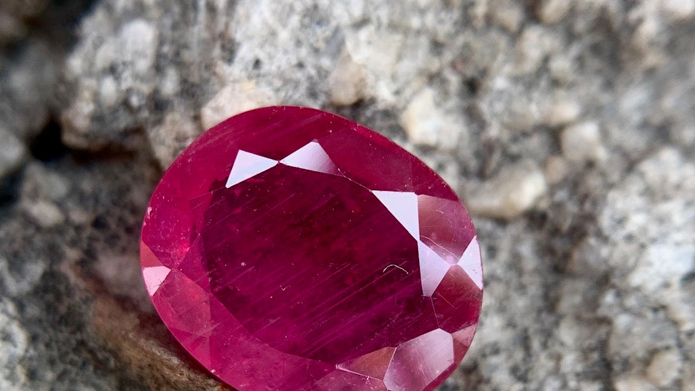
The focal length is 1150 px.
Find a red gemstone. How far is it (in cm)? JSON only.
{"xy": [312, 264], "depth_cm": 3.5}
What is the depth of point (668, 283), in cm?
3.6
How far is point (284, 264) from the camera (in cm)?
3.5
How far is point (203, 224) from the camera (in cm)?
3.5
